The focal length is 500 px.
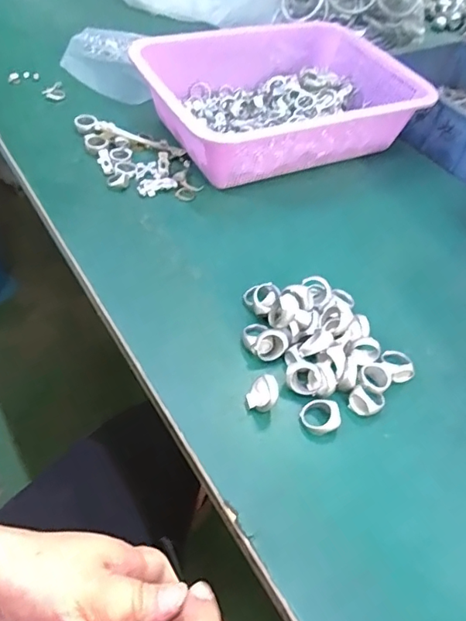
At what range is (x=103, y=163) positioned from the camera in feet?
1.748

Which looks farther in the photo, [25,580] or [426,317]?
[426,317]

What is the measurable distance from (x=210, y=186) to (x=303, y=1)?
374 mm

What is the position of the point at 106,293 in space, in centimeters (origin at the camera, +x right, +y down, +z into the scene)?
(-11.2, -1.5, 44.2)

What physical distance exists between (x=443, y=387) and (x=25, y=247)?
3.850 ft

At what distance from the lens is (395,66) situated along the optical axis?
1.979 ft

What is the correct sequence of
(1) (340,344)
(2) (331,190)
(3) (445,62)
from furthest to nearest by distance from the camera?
(3) (445,62) > (2) (331,190) > (1) (340,344)

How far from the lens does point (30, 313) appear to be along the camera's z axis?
1245 millimetres

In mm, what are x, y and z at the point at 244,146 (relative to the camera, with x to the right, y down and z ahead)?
(12, -169, 513)

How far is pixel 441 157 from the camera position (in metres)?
0.606

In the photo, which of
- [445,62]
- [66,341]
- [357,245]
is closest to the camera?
[357,245]

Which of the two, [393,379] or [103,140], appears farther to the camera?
[103,140]

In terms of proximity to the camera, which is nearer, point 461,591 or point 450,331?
point 461,591

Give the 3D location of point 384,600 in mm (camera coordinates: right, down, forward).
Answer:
(90, 172, 296)

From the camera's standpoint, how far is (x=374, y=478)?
1.122ft

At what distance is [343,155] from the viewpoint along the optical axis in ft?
1.883

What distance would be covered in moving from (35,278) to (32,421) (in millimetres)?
377

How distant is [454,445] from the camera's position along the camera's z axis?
36.4 centimetres

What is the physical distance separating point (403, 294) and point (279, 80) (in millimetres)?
335

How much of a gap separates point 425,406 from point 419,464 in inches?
1.97

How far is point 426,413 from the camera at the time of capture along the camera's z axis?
0.379 m

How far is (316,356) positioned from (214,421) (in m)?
0.094

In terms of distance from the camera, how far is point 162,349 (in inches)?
16.37
